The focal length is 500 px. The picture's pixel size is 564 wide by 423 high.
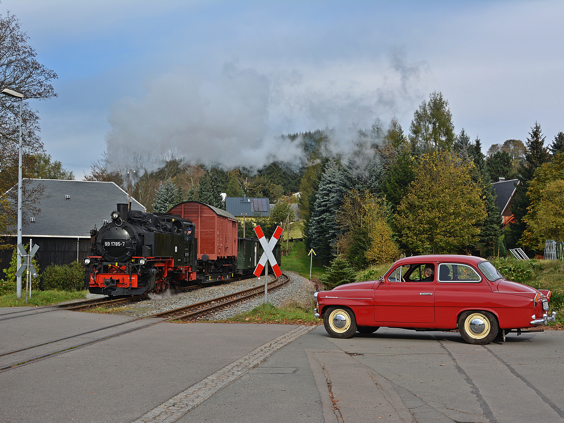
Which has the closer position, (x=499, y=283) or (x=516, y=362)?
(x=516, y=362)

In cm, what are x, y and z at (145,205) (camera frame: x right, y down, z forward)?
(-1574, -65, 5725)

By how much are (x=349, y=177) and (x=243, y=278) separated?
15434mm

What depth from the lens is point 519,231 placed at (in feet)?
160

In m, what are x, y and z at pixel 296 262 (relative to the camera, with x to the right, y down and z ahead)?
(1.75, 6.22, 61.49)

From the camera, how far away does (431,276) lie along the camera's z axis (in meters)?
9.32

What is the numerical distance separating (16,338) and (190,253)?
13.7m

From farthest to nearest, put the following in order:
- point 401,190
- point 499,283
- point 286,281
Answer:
point 401,190
point 286,281
point 499,283

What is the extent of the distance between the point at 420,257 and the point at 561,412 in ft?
15.0

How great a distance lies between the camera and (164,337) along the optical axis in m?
10.1

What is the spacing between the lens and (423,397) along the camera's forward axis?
5694 mm

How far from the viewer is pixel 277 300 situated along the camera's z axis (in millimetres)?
20532

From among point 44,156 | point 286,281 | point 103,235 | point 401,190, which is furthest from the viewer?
point 44,156

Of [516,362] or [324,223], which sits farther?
[324,223]

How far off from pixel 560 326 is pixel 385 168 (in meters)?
38.3

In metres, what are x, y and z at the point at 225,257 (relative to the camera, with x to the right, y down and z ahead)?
(-3.41, 2.79, 30.08)

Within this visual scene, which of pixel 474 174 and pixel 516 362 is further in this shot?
pixel 474 174

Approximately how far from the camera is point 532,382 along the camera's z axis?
6374 millimetres

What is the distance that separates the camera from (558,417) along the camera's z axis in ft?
16.4

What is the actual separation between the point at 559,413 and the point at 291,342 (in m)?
5.02

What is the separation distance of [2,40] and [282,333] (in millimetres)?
22854

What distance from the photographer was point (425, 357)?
26.0 feet

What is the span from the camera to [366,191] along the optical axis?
42.7m
